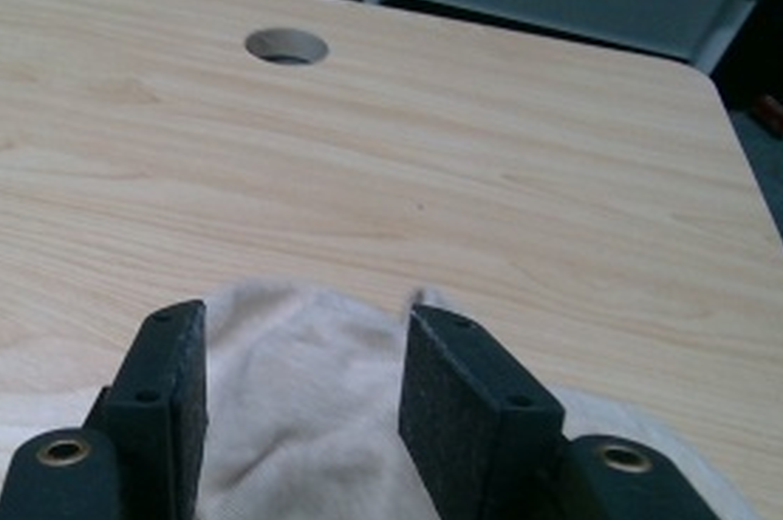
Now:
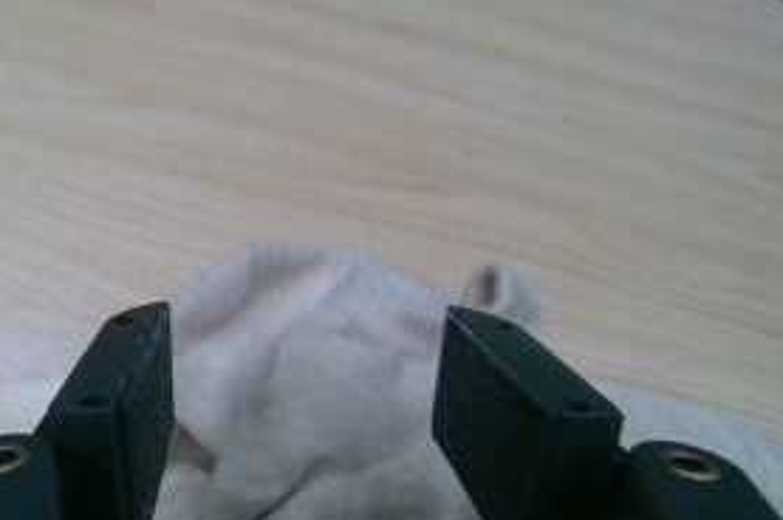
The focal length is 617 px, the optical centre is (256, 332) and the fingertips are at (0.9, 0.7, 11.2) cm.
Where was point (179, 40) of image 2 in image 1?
[180, 124]
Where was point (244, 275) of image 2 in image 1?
[229, 304]
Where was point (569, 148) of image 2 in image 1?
[508, 199]
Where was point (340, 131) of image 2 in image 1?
[313, 192]
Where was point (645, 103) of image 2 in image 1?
[576, 160]
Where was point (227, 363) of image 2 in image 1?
[217, 371]
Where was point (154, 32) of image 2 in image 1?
[159, 118]
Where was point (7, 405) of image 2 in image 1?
[45, 411]
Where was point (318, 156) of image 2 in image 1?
[294, 213]
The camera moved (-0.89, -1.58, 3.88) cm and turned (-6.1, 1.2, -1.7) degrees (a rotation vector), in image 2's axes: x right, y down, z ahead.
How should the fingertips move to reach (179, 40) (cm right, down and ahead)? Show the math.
Same point in image 1: (180, 124)
Lens distortion: small
With the camera's turn undone = (180, 124) rotated by (6.1, -1.2, 1.7) degrees = (171, 45)
Parallax in x = 171 - 179 = -8 px, too small to triangulate
Depth ≈ 24.4 cm
Right of the camera = (x - centre x) * depth / focal length = (179 - 256) * 24.4 / 617 = -3.0 cm
Down from the camera = (y - centre y) * depth / focal length = (40 - 332) * 24.4 / 617 = -11.5 cm
Offset = (right, down, depth) - fingertips = (-3.0, -11.5, 24.4) - (0.9, 0.7, 11.2) = (-3.9, -12.2, 13.2) cm
Is that point where the fingertips would close? no
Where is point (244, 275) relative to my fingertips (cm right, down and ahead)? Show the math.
Same point in image 1: (229, 304)
Lens distortion: small
With the camera's turn undone = (229, 304) rotated by (6.1, -1.2, 1.7) degrees = (218, 237)
Parallax in y = 237 - 275 = -38 px
Pixels from centre = 237 - 332 = -95 px
Depth = (focal length * move down - pixels from centre * move ahead) / parallax = (617 * (-1.58) - (-95) * 3.88) / (-38) = (-974.86 - (-368.6)) / (-38) = -606.26 / (-38) = 16.0 cm
Right of the camera = (x - centre x) * depth / focal length = (244 - 256) * 16.0 / 617 = -0.3 cm
Down from the camera = (y - centre y) * depth / focal length = (275 - 332) * 16.0 / 617 = -1.5 cm
Offset = (right, down, depth) - fingertips = (-0.3, -1.5, 16.0) - (0.9, 0.7, 11.2) = (-1.2, -2.2, 4.8) cm
Is that point where the fingertips would close? no
